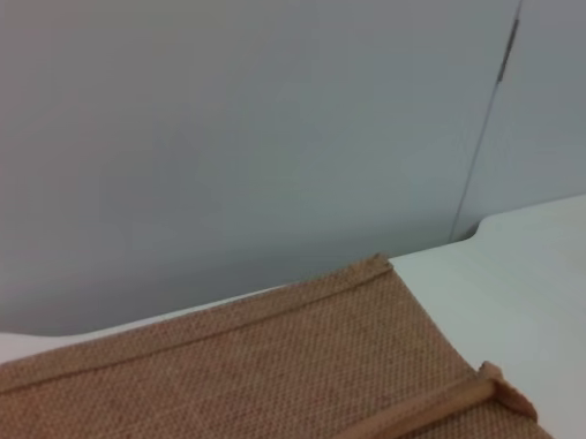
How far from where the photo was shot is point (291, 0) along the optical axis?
383 mm

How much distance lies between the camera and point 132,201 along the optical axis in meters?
0.382

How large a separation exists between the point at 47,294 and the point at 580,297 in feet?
1.126

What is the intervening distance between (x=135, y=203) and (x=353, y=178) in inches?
6.11

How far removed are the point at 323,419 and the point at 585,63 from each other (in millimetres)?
399

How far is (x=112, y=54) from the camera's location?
340 mm

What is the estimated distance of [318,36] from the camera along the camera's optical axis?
40.4 centimetres

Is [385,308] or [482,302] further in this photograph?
[482,302]

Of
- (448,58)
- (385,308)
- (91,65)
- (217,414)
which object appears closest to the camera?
(217,414)

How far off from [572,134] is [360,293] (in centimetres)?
31.6

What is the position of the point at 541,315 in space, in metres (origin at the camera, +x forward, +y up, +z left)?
(0.453, -0.062, -0.159)

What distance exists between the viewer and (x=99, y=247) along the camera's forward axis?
0.384 meters

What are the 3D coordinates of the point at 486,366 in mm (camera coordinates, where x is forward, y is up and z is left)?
(344, -72, -95)

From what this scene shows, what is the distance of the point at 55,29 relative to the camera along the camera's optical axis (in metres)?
0.320

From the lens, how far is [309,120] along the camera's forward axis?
0.428 m

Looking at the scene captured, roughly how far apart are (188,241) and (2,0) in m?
0.167

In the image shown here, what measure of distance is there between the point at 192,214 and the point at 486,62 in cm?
23.7

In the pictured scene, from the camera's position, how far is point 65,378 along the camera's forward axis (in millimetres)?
294

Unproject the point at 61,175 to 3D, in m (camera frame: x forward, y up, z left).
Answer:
(0.353, 0.022, 0.115)

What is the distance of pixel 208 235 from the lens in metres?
0.423

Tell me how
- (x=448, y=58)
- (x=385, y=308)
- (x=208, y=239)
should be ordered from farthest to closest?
(x=448, y=58), (x=208, y=239), (x=385, y=308)

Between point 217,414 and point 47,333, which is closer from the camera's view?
point 217,414

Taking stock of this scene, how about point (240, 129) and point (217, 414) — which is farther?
point (240, 129)
